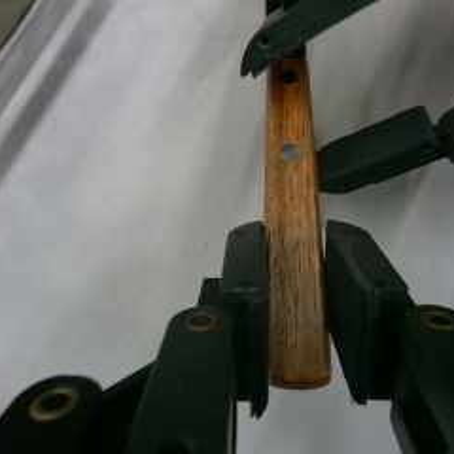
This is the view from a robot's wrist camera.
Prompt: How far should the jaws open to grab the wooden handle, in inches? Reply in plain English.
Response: 0.5 inches wide.

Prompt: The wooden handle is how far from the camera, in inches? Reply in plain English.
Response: Looks like 3.3 inches.

